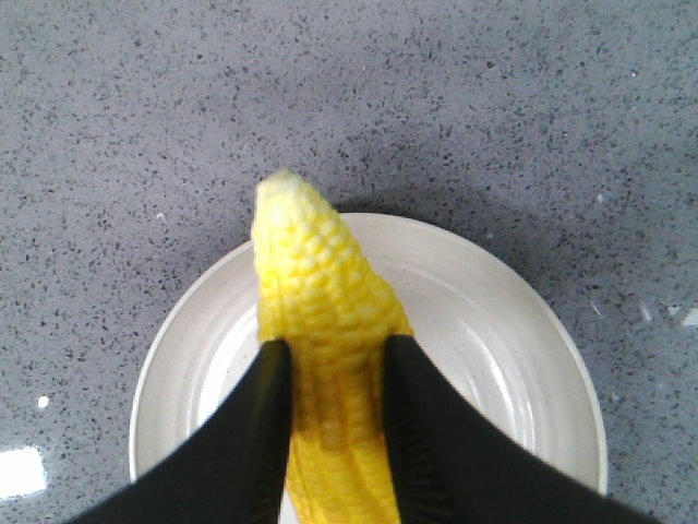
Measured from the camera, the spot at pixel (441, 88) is 256 millimeters away.
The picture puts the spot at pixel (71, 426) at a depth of 267 millimeters.
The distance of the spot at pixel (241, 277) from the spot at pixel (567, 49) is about 181 millimeters.
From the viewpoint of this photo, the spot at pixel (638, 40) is 248 millimeters away.
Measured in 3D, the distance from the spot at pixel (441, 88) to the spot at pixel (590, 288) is 113 millimeters.
